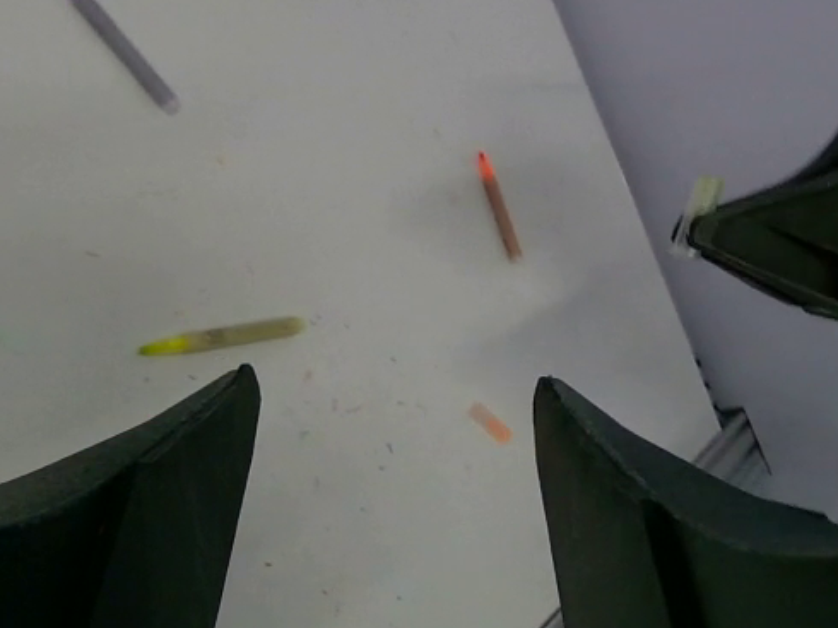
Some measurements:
In image pixel coordinates, with x growing rightward, does the grey-purple pen located at (88, 5) have a larger x value than the thin yellow marker pen located at (274, 329)? Answer: no
If this photo were cut into a left photo and a right photo, which one, right or left, would the grey-purple pen located at (88, 5) mostly fit into? Answer: left
Measuring distance in pixels from the image's bottom edge, which of the grey-purple pen located at (88, 5) or the thin yellow marker pen located at (274, 329) is farther? Answer: the grey-purple pen
Reading the picture as a north-up map, is the thin yellow marker pen located at (274, 329) further north than the grey-purple pen located at (88, 5)? Answer: no
